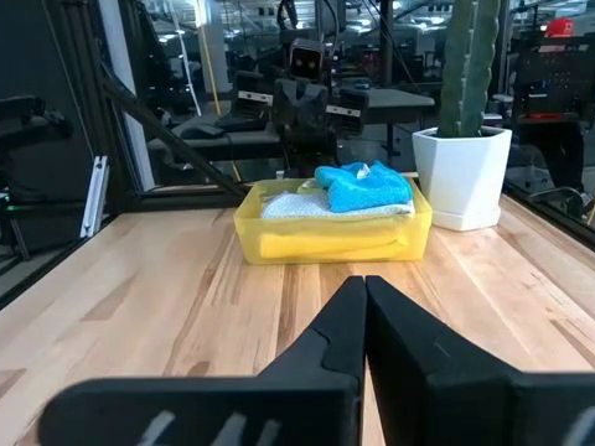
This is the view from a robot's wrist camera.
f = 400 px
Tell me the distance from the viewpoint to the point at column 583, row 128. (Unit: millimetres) 2303 mm
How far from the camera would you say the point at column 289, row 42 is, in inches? 24.4 in
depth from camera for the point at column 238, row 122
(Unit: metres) 1.231 m
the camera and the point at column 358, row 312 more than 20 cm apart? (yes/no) No
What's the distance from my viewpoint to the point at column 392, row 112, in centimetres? 110.3 cm
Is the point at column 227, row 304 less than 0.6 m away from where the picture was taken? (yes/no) Yes
